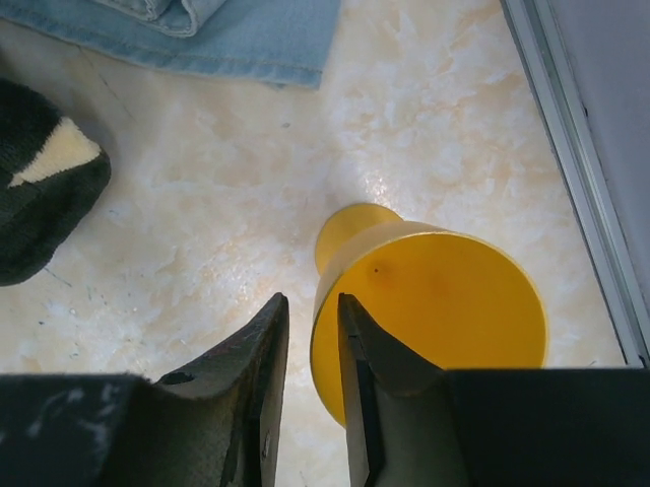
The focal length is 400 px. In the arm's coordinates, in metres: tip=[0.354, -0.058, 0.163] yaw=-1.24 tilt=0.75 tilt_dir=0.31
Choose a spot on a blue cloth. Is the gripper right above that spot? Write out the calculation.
Blue cloth: pixel (271, 41)
Going straight down, the gripper lands at: (314, 300)
Offset right in the image ≈ -0.026 m
Offset up in the image ≈ 0.136 m
Image right, in the arm's axes = (cos(yaw), sin(yaw)) = (cos(-1.24), sin(-1.24)) = (0.325, -0.946)
Image up, in the arm's axes = (-sin(yaw), cos(yaw)) = (0.946, 0.325)
Move = offset right * image right + offset up * image up = -0.026 * (0.325, -0.946) + 0.136 * (0.946, 0.325) = (0.120, 0.069) m
Target = tip + move = (0.354, -0.058) + (0.120, 0.069) = (0.474, 0.011) m
Distance to move = sqrt(0.120^2 + 0.069^2) = 0.138 m
Lined up (within 0.02 m)? 0.138 >= 0.02, so no
